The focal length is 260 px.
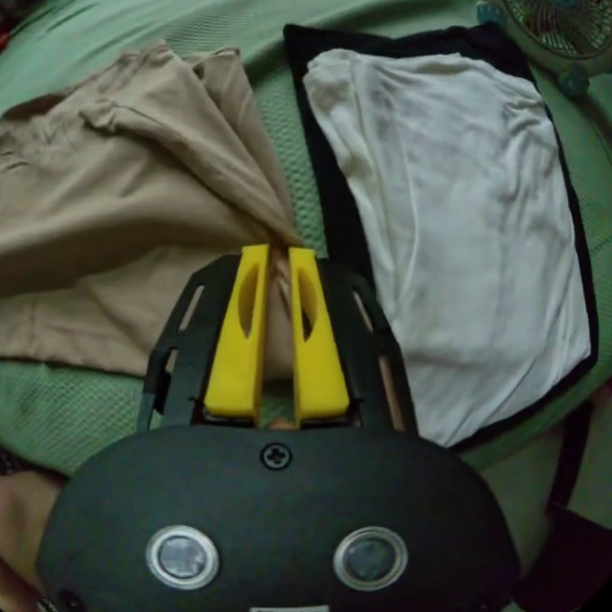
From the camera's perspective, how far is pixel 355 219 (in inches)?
6.56

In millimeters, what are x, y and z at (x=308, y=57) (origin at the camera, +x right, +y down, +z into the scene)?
(6, -214, 159)

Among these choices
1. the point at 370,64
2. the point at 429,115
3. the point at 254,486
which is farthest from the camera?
the point at 429,115

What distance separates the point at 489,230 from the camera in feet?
0.53

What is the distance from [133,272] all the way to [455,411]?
26.3 centimetres

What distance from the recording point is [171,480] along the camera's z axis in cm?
4.4

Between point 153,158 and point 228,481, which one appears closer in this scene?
point 228,481

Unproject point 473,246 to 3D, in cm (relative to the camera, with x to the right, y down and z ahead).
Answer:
(12.0, -3.7, 16.0)

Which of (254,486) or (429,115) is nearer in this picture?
(254,486)

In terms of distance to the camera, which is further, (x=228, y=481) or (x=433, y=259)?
(x=433, y=259)

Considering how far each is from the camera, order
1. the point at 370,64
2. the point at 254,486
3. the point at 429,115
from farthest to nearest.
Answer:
the point at 429,115 → the point at 370,64 → the point at 254,486

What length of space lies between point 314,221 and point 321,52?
0.524 ft

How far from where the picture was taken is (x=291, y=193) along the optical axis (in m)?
0.18

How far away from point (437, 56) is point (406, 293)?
24.5 cm

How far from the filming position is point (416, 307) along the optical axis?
15.1 cm

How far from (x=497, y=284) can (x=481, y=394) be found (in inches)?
3.16

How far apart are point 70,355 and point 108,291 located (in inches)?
3.06

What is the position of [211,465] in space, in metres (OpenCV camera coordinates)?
(-0.019, 0.034, 0.048)

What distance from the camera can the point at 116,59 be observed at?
0.585 feet

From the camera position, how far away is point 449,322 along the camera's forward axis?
155 mm

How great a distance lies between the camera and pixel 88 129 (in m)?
0.16

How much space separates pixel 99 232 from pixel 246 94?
0.17m

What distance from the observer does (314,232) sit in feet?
0.60
